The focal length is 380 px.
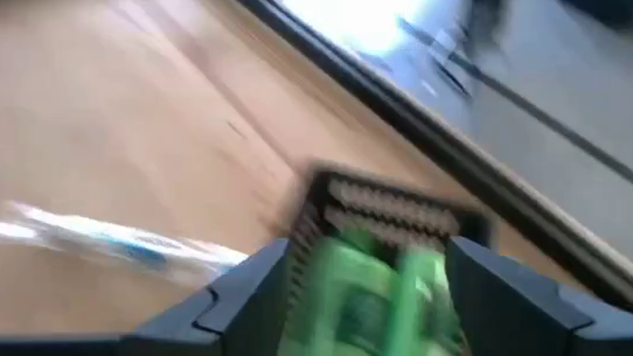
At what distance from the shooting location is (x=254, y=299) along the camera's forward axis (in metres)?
0.07

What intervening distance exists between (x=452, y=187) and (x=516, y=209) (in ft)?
0.16

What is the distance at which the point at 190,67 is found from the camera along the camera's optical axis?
362 millimetres

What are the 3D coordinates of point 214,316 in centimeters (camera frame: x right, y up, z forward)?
(-1.7, -2.3, 6.2)

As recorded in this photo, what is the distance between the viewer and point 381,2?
210.2 centimetres

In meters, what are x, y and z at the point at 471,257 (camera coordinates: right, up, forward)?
(0.037, -0.019, 0.086)

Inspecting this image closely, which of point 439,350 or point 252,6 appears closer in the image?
point 439,350

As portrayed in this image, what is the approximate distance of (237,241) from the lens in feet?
0.83

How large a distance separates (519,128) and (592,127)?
34.4 centimetres

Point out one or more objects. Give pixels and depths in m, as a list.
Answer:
- green bottles (366, 308): 0.179 m

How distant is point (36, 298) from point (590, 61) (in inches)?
92.75

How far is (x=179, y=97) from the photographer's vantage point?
1.104ft

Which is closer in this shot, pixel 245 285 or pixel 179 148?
pixel 245 285

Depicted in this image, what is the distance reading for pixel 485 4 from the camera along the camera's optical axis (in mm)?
1505

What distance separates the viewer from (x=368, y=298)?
182 mm

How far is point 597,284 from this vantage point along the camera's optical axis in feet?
0.77

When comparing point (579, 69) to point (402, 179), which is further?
point (579, 69)

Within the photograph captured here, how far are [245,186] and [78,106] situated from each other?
165 mm
